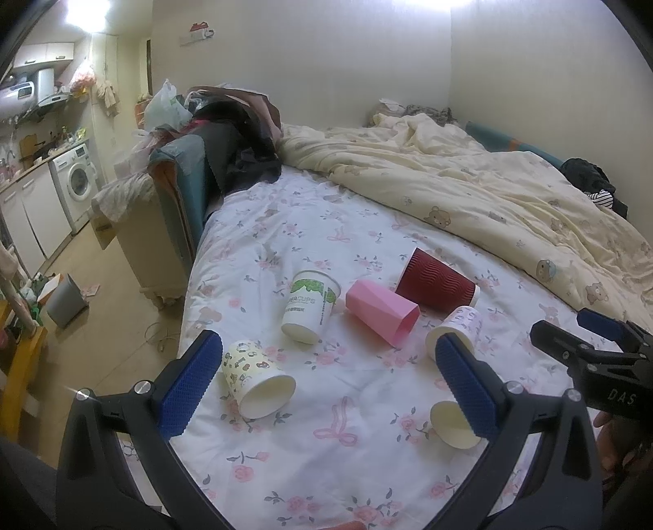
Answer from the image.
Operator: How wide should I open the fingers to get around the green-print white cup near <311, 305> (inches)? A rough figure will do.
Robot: I'd estimate 2 in.
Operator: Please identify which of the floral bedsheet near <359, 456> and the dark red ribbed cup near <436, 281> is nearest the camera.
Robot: The floral bedsheet is the nearer one.
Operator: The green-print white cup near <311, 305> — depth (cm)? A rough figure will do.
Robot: Approximately 31 cm.
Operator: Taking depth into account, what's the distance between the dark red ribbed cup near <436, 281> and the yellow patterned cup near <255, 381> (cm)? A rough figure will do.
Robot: Somewhere around 28 cm.
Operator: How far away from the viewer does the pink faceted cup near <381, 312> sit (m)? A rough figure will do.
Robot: It's roughly 0.31 m from the lens.
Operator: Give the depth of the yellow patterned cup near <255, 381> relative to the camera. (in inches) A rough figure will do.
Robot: The yellow patterned cup near <255, 381> sits about 8 in away.
